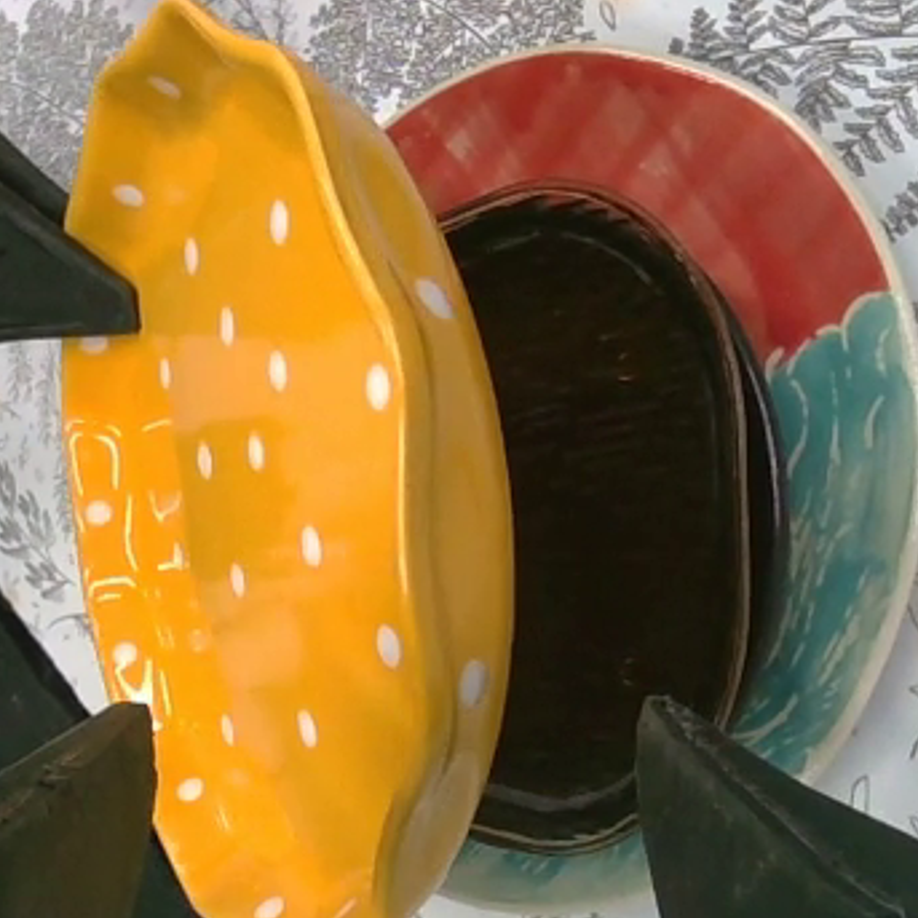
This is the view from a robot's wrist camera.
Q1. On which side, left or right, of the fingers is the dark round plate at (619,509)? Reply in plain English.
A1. Right for the dark round plate at (619,509).

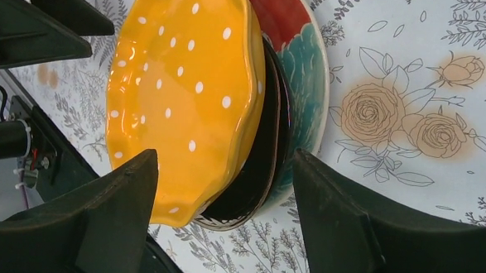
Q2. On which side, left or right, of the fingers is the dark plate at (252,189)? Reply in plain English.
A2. Right for the dark plate at (252,189).

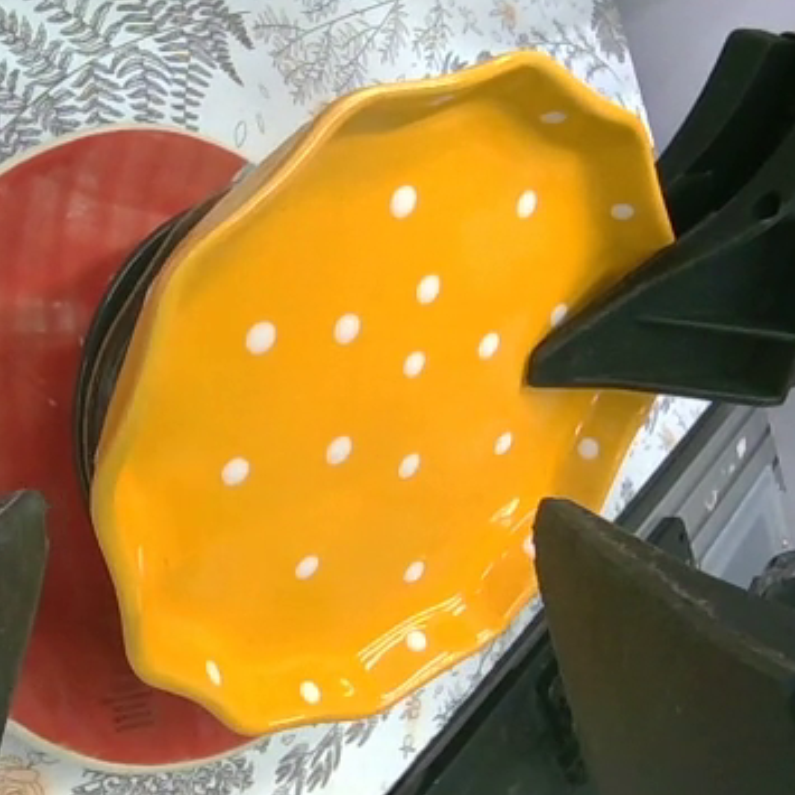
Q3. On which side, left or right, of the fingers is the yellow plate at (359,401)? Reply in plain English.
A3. Right for the yellow plate.

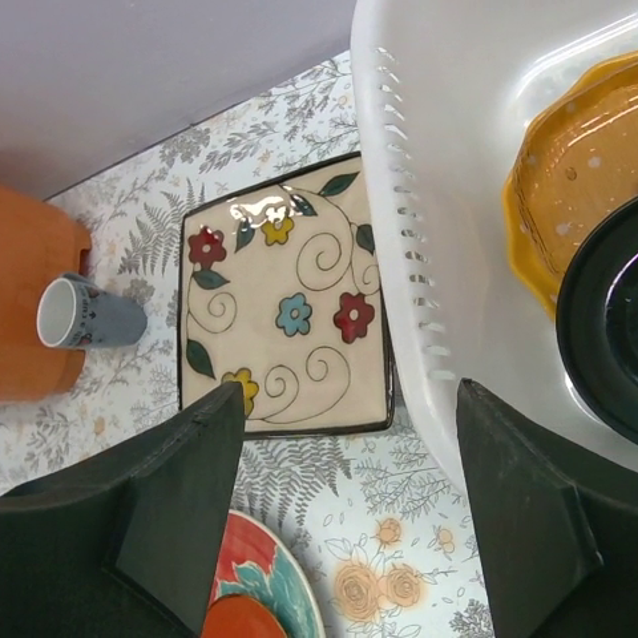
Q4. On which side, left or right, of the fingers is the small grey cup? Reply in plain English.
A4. Left for the small grey cup.

